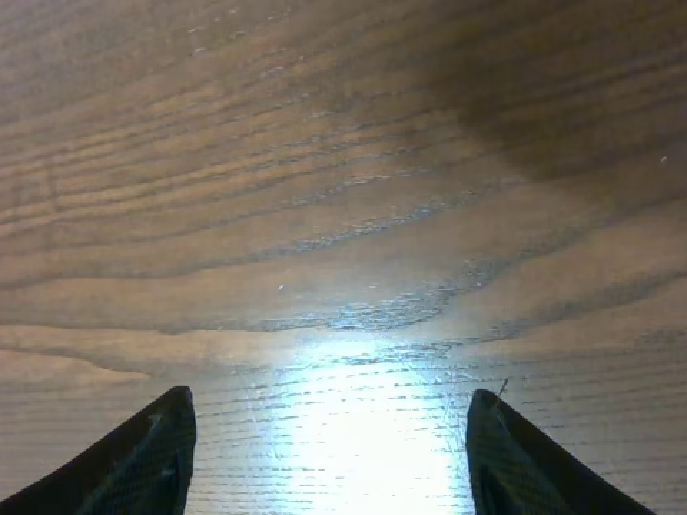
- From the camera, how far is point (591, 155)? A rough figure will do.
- 0.15m
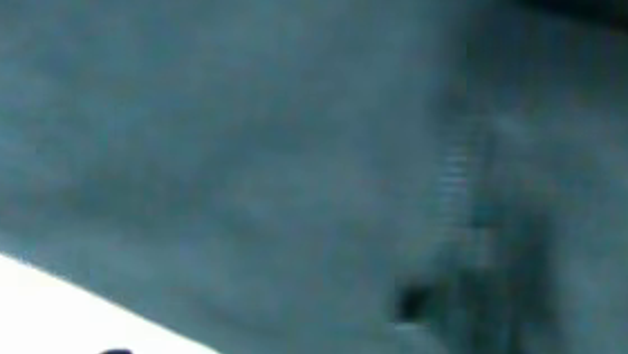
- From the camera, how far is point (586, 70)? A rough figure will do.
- 0.14m
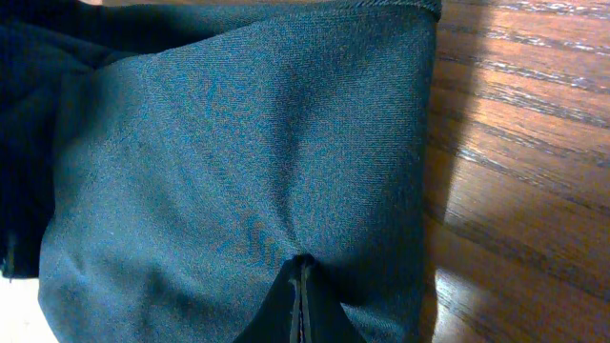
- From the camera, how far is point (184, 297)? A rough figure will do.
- 0.12m
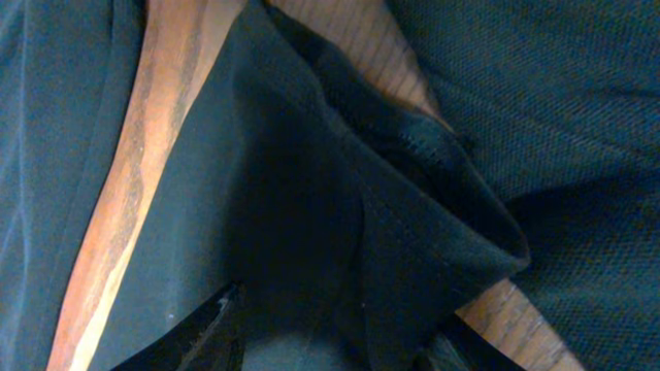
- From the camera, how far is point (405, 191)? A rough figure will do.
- 0.09m
